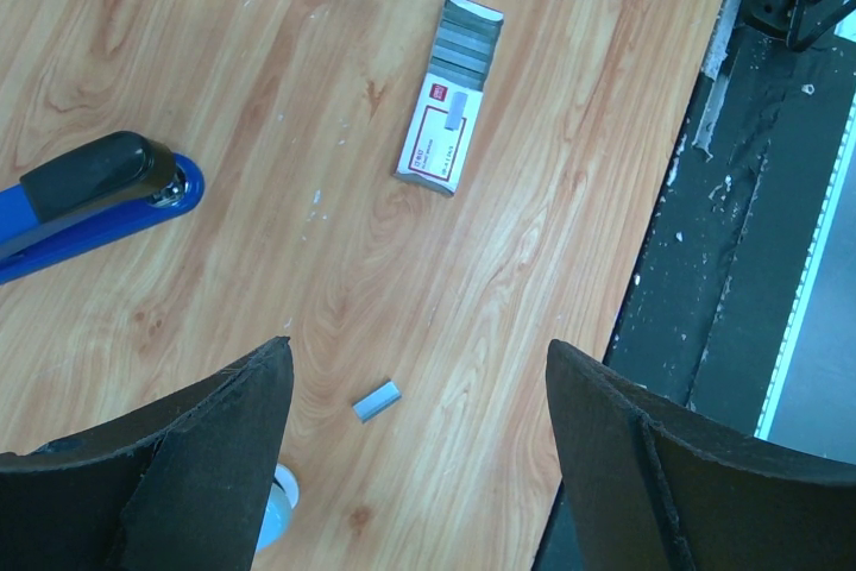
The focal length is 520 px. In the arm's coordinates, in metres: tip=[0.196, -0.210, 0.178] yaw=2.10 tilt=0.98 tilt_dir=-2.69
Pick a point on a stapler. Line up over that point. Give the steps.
Stapler: at (118, 184)
Going straight down, the gripper lands at: (388, 341)
Offset right in the picture ~ -0.134 m
Offset up in the picture ~ 0.075 m
Picture right, in the arm's axes = (cos(yaw), sin(yaw)) = (cos(2.10), sin(2.10)) = (-0.505, 0.863)
Picture up, in the arm's axes = (-sin(yaw), cos(yaw)) = (-0.863, -0.505)
Move = offset right * picture right + offset up * picture up = -0.134 * (-0.505, 0.863) + 0.075 * (-0.863, -0.505) = (0.003, -0.154) m
New position = tip + move = (0.196, -0.210) + (0.003, -0.154) = (0.199, -0.364) m
Distance to move = sqrt(0.003**2 + (-0.154)**2) = 0.154 m
Already lined up (within 0.02 m)? 0.154 >= 0.02, so no
